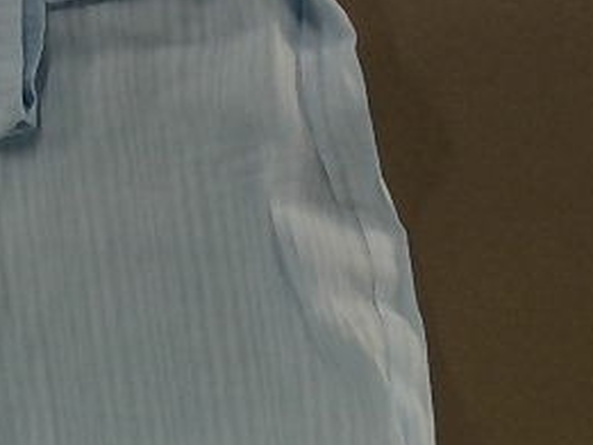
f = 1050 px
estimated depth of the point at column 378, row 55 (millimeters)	328
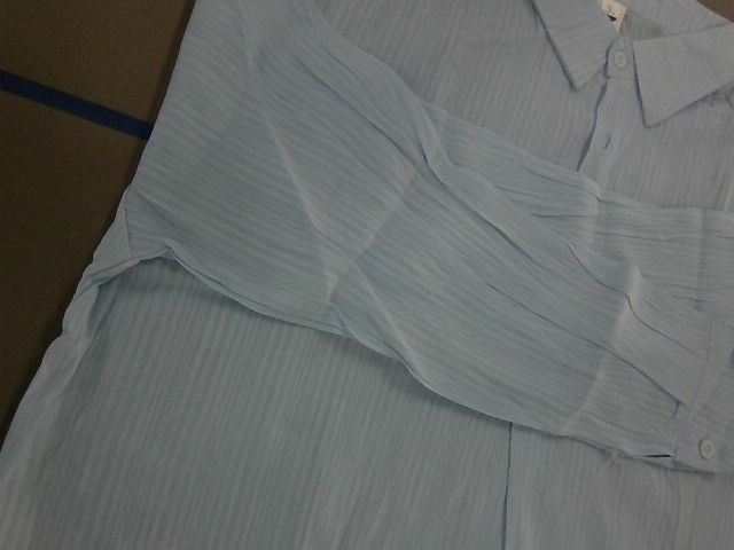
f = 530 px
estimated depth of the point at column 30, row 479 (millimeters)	252
